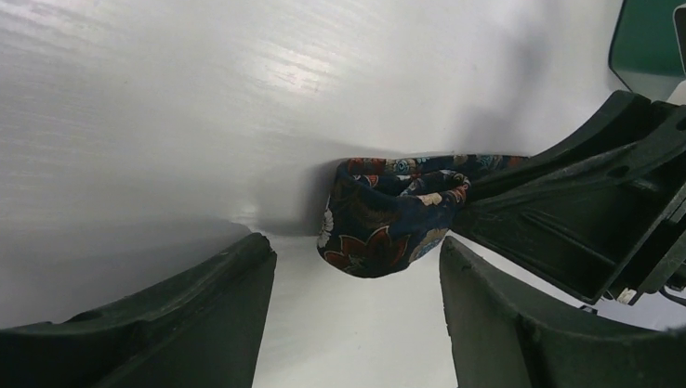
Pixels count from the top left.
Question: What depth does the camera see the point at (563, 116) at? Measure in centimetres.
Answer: From the lens, the point at (563, 116) is about 35.1 centimetres away.

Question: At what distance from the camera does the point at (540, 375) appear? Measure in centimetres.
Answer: The range from the camera to the point at (540, 375) is 5.8 centimetres.

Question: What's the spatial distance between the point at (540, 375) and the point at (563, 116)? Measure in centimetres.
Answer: From the point at (540, 375) to the point at (563, 116) it is 35.2 centimetres.

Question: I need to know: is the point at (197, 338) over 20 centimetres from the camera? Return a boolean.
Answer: false

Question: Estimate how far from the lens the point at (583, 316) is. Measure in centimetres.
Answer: The depth of the point at (583, 316) is 7.4 centimetres.

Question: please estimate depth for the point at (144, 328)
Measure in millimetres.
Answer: In camera coordinates, the point at (144, 328) has a depth of 69 millimetres.

